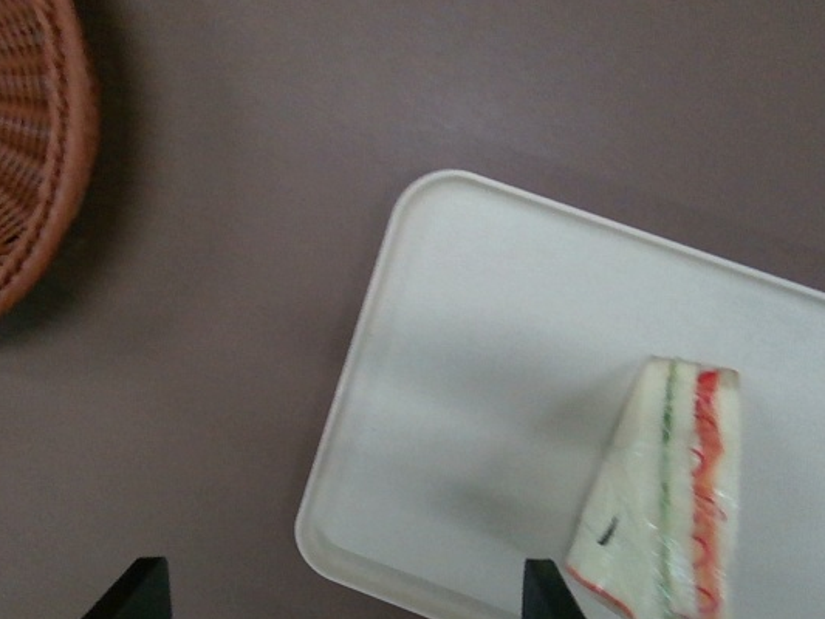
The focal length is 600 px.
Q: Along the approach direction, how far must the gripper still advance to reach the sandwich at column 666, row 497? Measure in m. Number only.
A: 0.118
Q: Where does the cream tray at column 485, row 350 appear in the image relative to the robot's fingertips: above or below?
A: above
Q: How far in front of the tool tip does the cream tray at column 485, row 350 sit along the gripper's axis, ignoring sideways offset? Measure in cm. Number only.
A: 19.3
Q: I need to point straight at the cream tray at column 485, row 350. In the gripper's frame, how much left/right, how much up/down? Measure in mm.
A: right 65, then up 34
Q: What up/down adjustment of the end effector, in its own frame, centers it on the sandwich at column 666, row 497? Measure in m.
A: down 0.027
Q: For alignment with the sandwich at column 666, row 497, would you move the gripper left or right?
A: right
